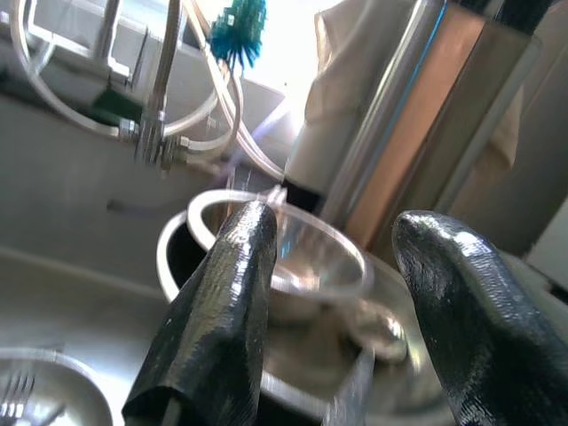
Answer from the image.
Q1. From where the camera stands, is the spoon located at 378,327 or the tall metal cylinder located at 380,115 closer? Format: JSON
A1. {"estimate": "spoon"}

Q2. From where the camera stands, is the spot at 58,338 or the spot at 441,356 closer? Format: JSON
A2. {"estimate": "spot at 441,356"}

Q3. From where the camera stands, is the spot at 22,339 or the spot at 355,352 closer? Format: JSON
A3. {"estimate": "spot at 355,352"}

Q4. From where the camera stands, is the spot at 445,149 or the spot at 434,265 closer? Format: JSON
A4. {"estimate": "spot at 434,265"}

